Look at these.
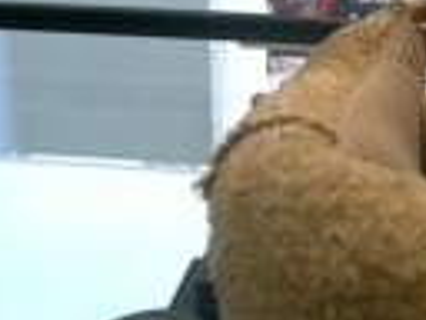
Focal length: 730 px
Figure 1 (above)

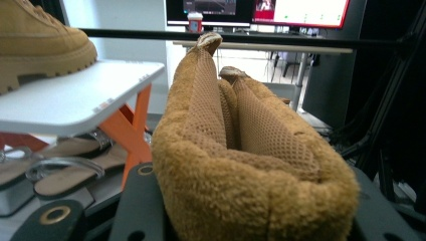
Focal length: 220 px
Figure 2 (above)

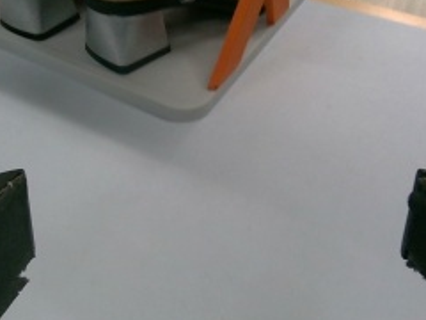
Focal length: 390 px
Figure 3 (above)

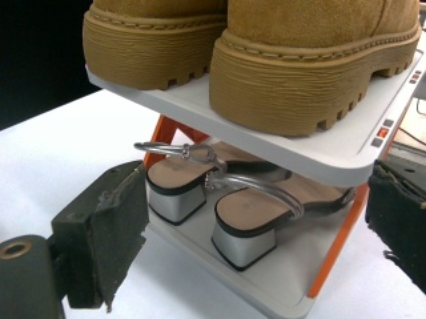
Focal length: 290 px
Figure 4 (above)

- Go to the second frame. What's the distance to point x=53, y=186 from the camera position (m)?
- Roughly 0.28 m.
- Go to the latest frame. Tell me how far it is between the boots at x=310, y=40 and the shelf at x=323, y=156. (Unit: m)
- Looks like 0.06 m.
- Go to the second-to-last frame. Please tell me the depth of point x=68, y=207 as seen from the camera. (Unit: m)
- The camera is 0.21 m from point x=68, y=207.
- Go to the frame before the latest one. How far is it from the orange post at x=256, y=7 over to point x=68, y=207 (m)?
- Roughly 0.18 m in a straight line.
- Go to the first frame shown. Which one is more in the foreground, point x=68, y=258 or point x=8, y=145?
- Should be point x=68, y=258.
